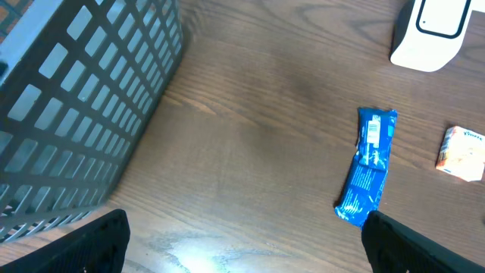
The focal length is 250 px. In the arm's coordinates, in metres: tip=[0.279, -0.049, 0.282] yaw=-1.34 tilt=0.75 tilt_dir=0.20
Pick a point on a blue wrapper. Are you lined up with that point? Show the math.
Blue wrapper: at (367, 174)
Where the gripper would land if lowered vertically: (236, 213)
Error right in the picture ≈ 0.199 m
Error up in the picture ≈ 0.059 m
Picture right, in the arm's axes = (cos(yaw), sin(yaw)) = (cos(-1.34), sin(-1.34)) = (0.229, -0.973)
Picture up, in the arm's axes = (-sin(yaw), cos(yaw)) = (0.973, 0.229)
Move = error right * picture right + error up * picture up = 0.199 * (0.229, -0.973) + 0.059 * (0.973, 0.229) = (0.103, -0.180) m
New position = tip + move = (0.279, -0.049) + (0.103, -0.180) = (0.382, -0.229) m
Distance to move = sqrt(0.103^2 + (-0.180)^2) = 0.207 m
Lined up (within 0.02 m)? 0.207 >= 0.02, so no
